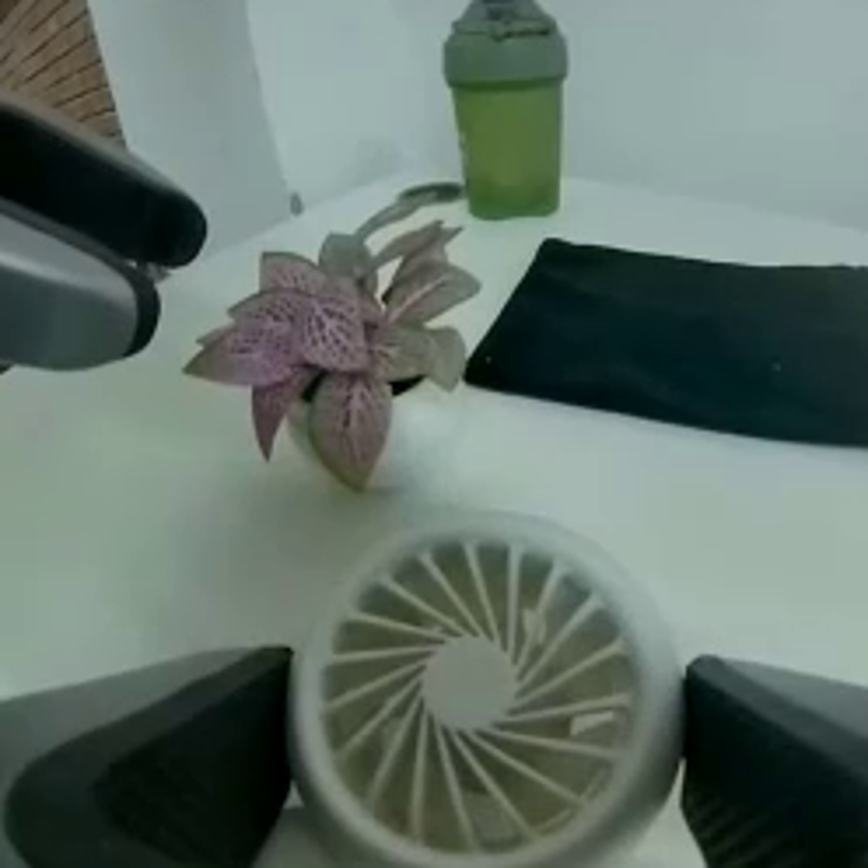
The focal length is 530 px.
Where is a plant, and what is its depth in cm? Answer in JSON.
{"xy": [327, 334], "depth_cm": 13.8}
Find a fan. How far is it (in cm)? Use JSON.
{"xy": [488, 677], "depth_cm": 7.6}
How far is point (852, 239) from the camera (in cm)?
34.6
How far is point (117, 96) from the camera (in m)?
0.608
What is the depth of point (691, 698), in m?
0.076
